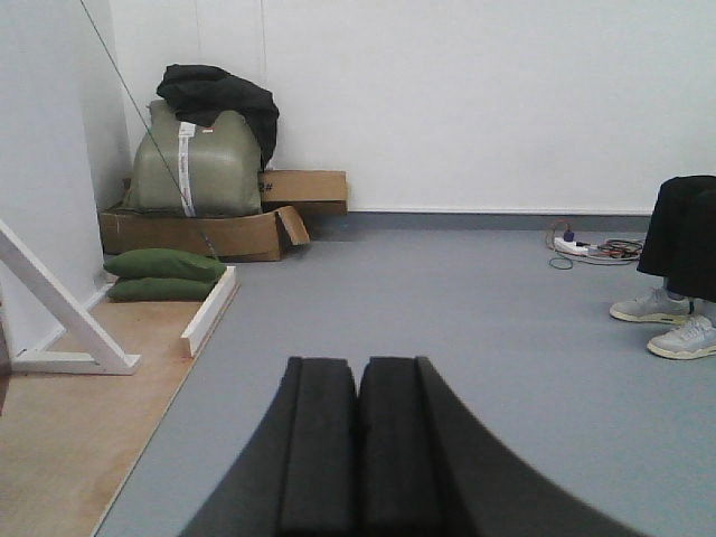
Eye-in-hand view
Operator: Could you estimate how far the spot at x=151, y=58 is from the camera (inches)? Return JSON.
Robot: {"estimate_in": 116.4}
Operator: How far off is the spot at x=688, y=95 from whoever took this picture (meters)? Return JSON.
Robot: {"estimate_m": 2.911}
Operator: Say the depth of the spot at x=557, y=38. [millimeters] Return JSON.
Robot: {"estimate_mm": 2847}
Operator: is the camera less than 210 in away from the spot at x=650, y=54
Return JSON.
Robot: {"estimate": true}
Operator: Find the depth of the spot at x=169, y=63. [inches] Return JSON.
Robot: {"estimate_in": 116.7}
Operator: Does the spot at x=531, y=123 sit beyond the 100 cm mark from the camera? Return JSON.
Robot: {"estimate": true}
